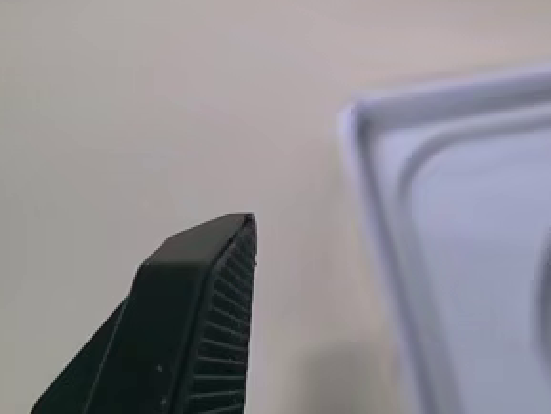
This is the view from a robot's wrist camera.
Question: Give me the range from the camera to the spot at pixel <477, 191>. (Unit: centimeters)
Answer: 13.1 cm

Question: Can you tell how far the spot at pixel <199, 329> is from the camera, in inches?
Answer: 2.8 in

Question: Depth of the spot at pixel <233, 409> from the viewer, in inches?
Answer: 3.2 in

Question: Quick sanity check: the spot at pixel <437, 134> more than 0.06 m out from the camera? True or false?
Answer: true

